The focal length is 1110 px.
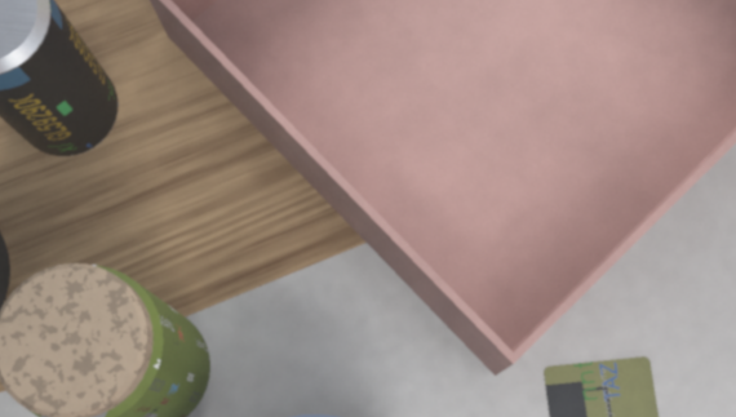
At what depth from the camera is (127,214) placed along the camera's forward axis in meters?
0.571

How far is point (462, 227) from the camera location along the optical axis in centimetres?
56.6

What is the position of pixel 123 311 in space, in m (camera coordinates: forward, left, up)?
(0.408, 0.089, -0.038)

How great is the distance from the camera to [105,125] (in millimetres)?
566

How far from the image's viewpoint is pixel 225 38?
1.931ft

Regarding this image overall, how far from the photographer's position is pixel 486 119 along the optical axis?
22.76 inches

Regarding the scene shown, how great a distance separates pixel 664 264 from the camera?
1.853 ft

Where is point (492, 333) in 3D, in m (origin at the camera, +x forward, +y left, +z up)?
(0.482, -0.054, -0.054)

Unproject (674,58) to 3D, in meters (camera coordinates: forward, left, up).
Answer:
(0.585, -0.164, 0.080)

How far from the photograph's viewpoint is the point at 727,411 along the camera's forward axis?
549mm

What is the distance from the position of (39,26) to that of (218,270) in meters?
0.165

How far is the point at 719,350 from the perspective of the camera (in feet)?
1.822

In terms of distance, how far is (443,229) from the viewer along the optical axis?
566mm
